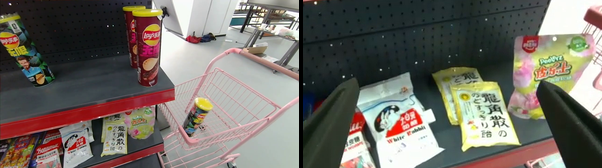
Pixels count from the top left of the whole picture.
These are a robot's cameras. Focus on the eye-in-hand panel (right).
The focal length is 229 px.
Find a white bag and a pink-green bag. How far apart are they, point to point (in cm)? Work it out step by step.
White bag: pixel (401, 135), depth ≈ 48.4 cm
Pink-green bag: pixel (551, 73), depth ≈ 49.2 cm
Offset across the image ≈ 35.0 cm
Depth offset = 49.2 - 48.4 = 0.8 cm
Total distance = sqrt(offset across the image^2 + depth offset^2) = sqrt(35.0^2 + 0.8^2) = 35.0 cm
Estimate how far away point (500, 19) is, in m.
0.606
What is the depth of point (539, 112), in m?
0.544
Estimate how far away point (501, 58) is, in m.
0.694
